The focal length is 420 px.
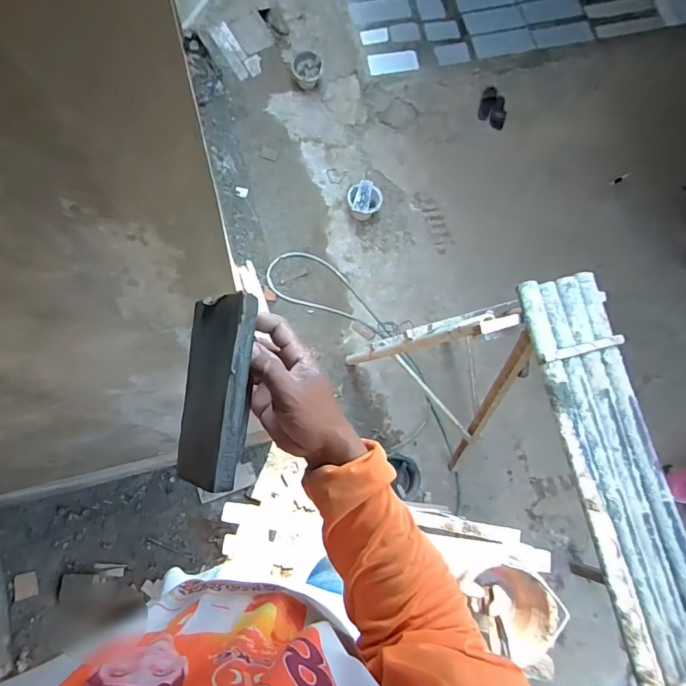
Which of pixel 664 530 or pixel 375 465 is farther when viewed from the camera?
pixel 664 530

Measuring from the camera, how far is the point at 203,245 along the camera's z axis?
0.509 m

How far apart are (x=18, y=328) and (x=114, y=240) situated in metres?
0.258

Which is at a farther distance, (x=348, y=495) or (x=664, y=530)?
(x=664, y=530)

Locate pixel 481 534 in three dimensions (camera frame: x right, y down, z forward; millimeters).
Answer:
(467, 669, 1429)

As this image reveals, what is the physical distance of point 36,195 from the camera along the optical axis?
0.365 metres

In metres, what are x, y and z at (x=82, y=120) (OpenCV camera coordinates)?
(-0.201, -0.168, 0.317)

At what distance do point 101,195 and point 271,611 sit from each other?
1.366 feet

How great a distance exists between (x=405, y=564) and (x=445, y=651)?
0.066 metres

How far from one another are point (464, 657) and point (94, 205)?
0.512 m

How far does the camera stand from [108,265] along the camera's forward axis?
476 mm

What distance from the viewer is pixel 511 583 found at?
4.022 ft

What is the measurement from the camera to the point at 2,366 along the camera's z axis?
0.625m

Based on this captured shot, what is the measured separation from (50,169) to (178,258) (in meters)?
0.180

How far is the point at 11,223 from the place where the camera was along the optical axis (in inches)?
15.02

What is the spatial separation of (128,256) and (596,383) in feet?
5.116

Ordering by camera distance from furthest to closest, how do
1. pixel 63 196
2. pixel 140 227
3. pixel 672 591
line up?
pixel 672 591
pixel 140 227
pixel 63 196

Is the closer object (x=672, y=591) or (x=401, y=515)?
(x=401, y=515)

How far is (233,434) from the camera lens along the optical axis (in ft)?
0.976

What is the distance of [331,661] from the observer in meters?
0.275

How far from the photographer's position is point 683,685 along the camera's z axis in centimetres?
128.0

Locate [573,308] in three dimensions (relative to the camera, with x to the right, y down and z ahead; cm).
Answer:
(80.6, -10.4, 161.6)

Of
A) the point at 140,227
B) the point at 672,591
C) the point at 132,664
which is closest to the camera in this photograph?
the point at 132,664
